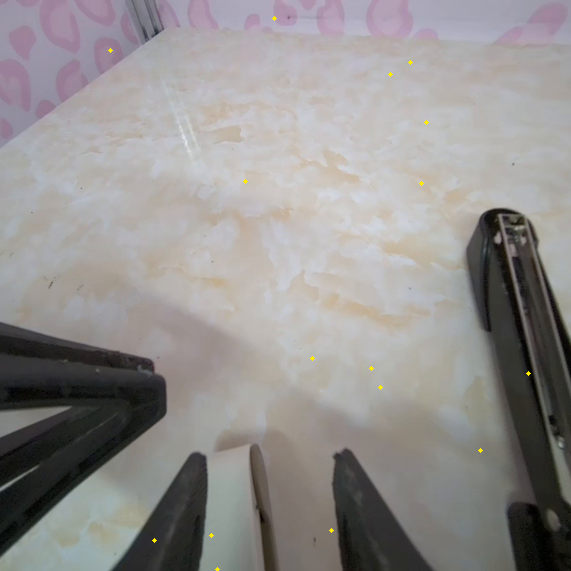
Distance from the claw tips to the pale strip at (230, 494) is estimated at 38 mm.
